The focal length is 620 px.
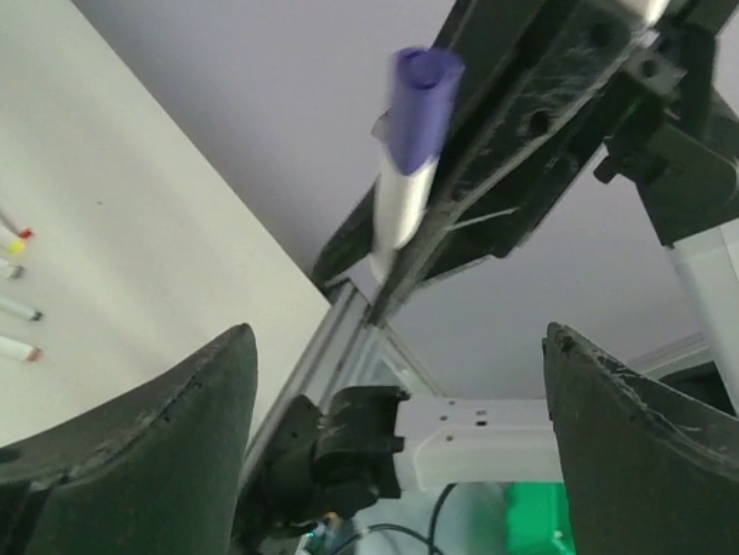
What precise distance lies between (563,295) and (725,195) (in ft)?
1.585

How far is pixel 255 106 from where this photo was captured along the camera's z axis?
2.357 feet

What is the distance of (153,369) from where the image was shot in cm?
52.6

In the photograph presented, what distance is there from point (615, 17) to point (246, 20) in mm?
566

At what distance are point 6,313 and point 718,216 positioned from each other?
0.465 meters

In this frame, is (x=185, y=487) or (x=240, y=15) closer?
(x=185, y=487)

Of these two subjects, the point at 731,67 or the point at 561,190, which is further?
the point at 731,67

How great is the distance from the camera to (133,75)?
734mm

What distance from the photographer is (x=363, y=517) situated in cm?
63.1

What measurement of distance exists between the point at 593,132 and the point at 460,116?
0.062 metres

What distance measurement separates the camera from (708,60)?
0.847 ft

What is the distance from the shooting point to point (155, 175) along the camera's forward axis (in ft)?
2.069

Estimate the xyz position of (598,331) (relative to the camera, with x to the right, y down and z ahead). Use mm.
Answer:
(293, 68, 768)

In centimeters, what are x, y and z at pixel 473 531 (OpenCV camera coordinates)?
(13.2, 31.8, 76.9)

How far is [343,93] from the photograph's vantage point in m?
0.685

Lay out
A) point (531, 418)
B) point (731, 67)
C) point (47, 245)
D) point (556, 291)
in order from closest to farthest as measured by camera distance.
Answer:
point (531, 418), point (47, 245), point (731, 67), point (556, 291)

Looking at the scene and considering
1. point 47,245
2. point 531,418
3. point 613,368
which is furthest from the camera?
point 47,245

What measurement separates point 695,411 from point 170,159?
0.641m

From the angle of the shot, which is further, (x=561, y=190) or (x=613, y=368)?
(x=561, y=190)

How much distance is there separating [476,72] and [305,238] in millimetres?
609

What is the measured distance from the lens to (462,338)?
82.2cm

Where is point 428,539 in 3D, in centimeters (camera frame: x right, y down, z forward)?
(6.7, 29.3, 68.9)

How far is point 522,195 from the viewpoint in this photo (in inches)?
8.94
